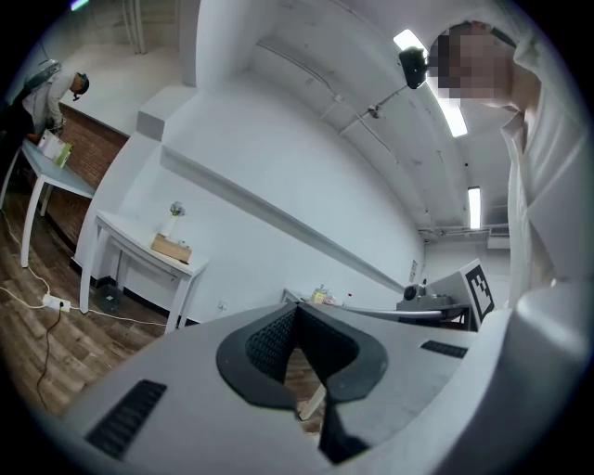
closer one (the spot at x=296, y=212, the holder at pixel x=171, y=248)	The holder at pixel x=171, y=248
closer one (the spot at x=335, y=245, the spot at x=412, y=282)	The spot at x=335, y=245
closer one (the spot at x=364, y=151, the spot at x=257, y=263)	The spot at x=257, y=263
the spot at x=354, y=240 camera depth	6.1 feet
